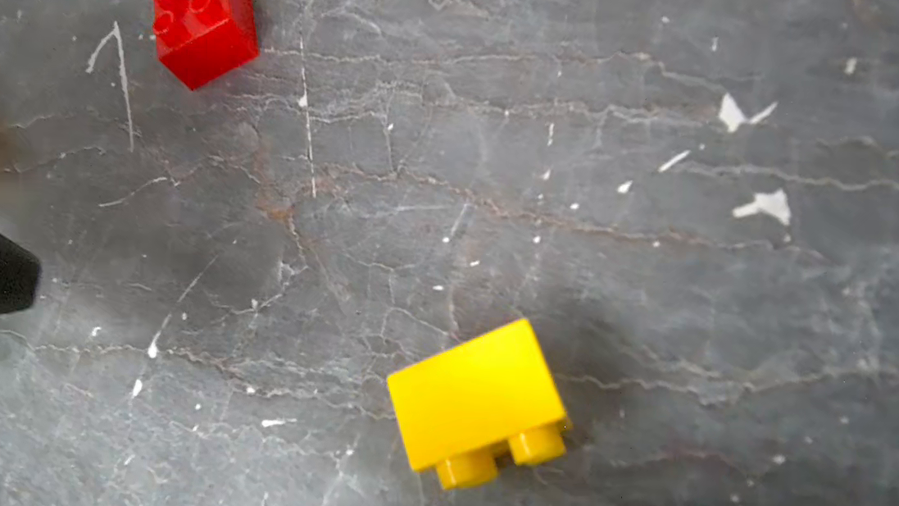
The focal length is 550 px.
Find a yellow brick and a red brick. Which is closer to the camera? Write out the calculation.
Yellow brick: pixel (475, 407), depth ≈ 11.0 cm
Red brick: pixel (202, 17), depth ≈ 19.0 cm
Compare the depths: 11.0 < 19.0
Answer: yellow brick
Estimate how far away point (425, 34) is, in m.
0.180
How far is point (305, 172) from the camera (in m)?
0.181
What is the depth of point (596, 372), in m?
0.132
